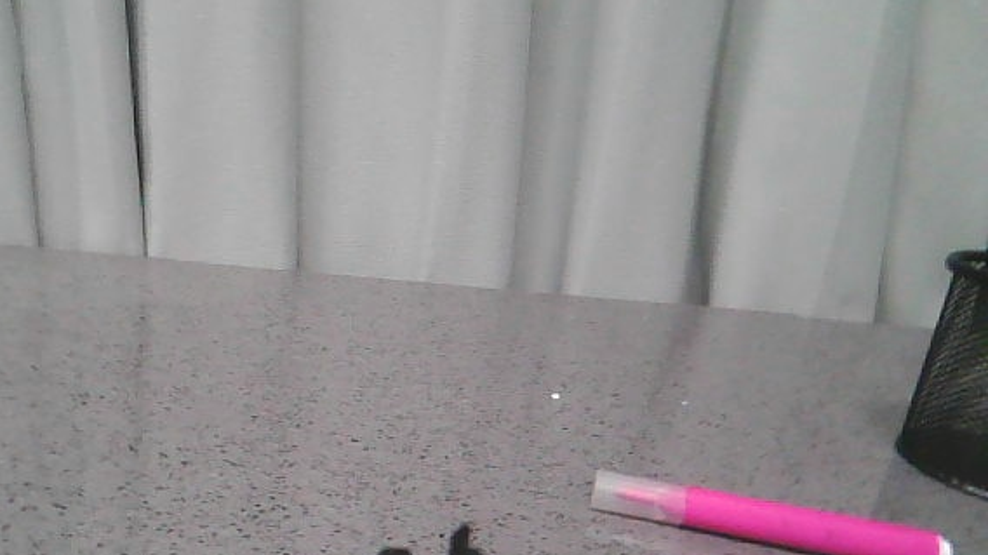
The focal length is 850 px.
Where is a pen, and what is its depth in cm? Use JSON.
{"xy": [893, 547], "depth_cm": 32.1}
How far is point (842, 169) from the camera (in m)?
0.621
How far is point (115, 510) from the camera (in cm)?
30.7
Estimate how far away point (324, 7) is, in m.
0.595
